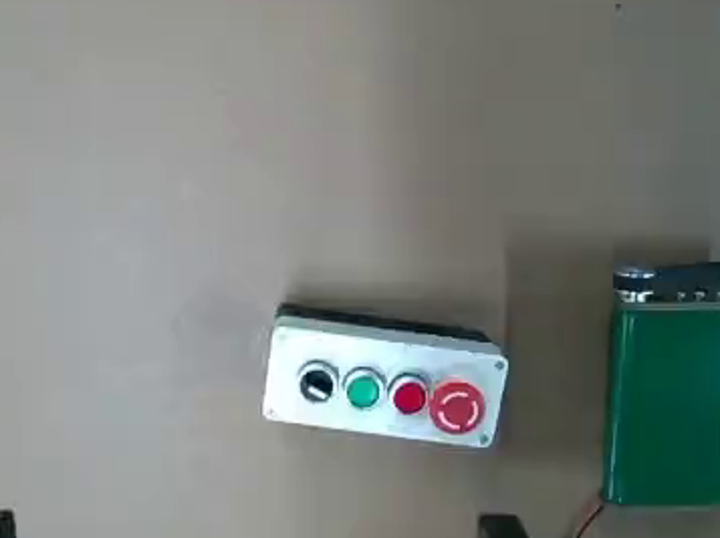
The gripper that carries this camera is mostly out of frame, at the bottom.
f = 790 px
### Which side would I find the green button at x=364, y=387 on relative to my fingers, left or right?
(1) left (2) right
2

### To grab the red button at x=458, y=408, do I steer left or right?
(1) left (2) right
2

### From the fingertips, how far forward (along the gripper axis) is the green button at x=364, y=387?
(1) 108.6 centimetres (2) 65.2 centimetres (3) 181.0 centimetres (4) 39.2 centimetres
4

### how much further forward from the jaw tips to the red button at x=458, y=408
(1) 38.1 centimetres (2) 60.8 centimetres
1

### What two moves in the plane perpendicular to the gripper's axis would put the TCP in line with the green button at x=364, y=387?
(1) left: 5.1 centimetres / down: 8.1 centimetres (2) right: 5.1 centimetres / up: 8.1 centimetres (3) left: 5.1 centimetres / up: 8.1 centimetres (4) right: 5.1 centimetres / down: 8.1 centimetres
4

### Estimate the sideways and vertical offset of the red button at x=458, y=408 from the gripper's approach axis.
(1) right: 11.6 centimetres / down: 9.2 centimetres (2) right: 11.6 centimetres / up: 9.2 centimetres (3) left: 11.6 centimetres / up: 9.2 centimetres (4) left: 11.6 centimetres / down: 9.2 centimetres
1

